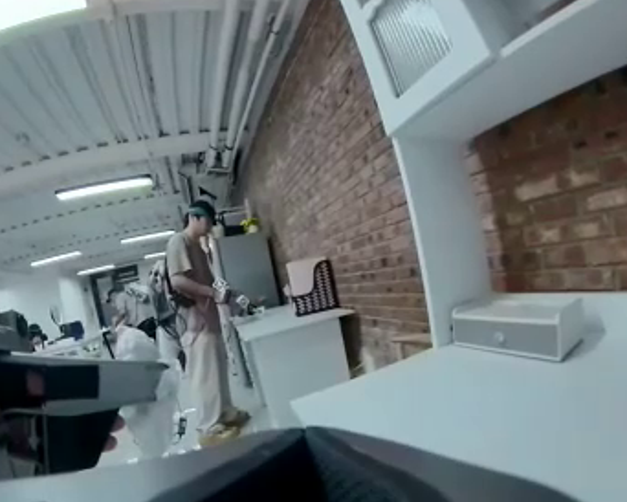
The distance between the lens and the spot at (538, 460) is 0.188 metres.
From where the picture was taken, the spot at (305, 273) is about 1.663 metres away.
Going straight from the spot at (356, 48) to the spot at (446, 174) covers 0.877 metres.
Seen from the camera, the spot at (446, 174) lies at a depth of 0.659 metres.
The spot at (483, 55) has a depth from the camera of 0.366 metres.
